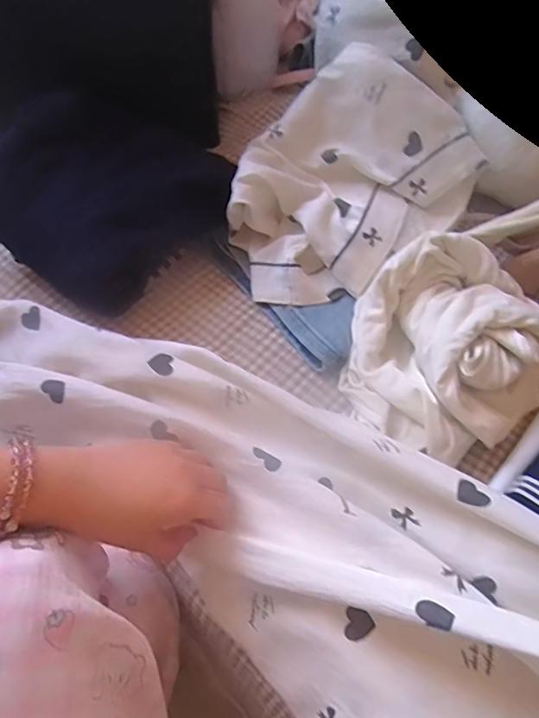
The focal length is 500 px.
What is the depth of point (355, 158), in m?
0.455
